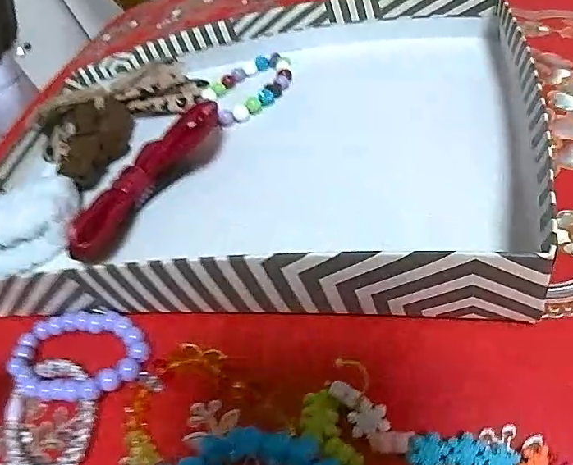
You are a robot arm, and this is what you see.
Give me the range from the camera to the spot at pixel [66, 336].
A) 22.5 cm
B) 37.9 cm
A
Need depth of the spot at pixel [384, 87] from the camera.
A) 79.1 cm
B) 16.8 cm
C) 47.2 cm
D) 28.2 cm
D
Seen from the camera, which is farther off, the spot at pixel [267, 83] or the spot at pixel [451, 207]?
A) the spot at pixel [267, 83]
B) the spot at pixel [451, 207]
A
